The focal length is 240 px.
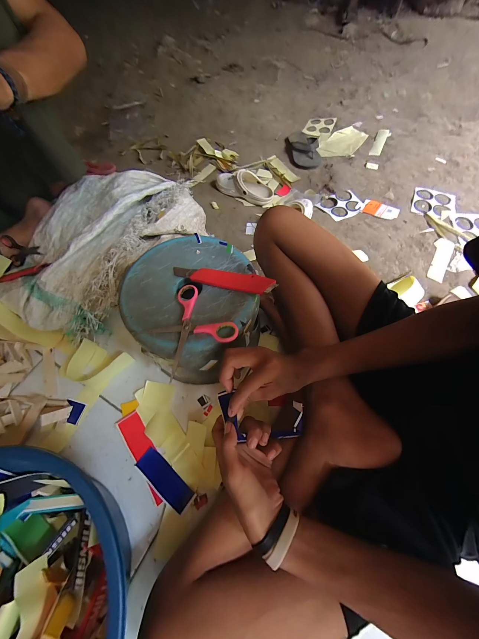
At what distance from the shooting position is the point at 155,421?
446 millimetres

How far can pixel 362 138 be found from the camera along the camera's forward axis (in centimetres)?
101.5

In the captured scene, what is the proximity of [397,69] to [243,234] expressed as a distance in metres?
1.41

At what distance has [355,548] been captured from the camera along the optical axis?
267 millimetres

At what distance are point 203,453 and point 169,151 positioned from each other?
4.092 ft

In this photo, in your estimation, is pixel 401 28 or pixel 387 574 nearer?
pixel 387 574

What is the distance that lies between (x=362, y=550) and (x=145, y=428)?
1.190 feet

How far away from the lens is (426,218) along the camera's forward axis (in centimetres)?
78.5

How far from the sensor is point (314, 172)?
95.7 centimetres

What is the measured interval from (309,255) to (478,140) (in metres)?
1.12

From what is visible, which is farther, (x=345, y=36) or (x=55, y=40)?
(x=345, y=36)

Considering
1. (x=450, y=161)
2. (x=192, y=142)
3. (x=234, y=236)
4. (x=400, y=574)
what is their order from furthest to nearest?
(x=192, y=142) > (x=450, y=161) > (x=234, y=236) > (x=400, y=574)

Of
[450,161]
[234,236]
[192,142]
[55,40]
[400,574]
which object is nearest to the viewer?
[400,574]

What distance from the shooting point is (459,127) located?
3.307 ft

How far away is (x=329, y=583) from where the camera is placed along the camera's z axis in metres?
0.24

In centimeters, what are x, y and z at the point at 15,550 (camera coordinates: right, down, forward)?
(-32.5, 33.4, 34.2)

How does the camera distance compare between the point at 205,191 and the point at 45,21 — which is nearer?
the point at 45,21

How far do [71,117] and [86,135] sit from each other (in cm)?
21.0

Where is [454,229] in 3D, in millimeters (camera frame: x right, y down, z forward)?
(693, -289, 762)

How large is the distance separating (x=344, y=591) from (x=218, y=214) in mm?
932

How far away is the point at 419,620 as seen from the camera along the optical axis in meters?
0.22

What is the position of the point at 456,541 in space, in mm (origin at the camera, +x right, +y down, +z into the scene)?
(253, 259, 275)

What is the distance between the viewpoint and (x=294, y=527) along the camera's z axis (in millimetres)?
274
